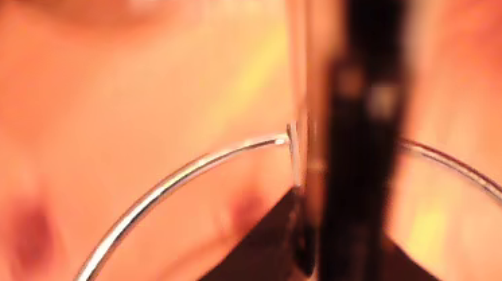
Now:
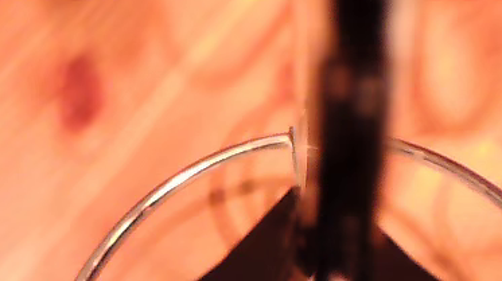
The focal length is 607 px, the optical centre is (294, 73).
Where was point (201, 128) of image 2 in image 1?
[151, 267]
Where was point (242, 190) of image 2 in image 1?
out of view
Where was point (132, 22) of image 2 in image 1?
[91, 160]
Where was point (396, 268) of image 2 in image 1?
on the gripper
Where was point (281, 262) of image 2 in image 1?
on the gripper
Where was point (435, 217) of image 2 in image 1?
out of view
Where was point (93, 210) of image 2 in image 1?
out of view
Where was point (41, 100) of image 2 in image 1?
out of view
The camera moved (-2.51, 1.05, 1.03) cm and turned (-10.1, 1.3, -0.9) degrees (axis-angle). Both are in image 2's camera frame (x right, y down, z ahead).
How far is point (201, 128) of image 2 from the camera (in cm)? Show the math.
Match in image 1: (151, 267)
Lens distortion: small
Corrected for the turn = (151, 267) rotated by (10.1, -1.3, 0.9) degrees = (140, 153)
Parallax in x = 140 - 201 = -61 px
Pixels from centre = 140 - 294 = -154 px
Depth = (focal length × move right - pixels from centre × move ahead) / parallax = (607 × (-2.51) - (-154) × 1.03) / (-61) = (-1523.57 - (-158.62)) / (-61) = -1364.95 / (-61) = 22.4 cm
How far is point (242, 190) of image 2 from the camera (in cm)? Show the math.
Match in image 1: out of view, so can't triangulate
Estimated depth ≈ 22.1 cm
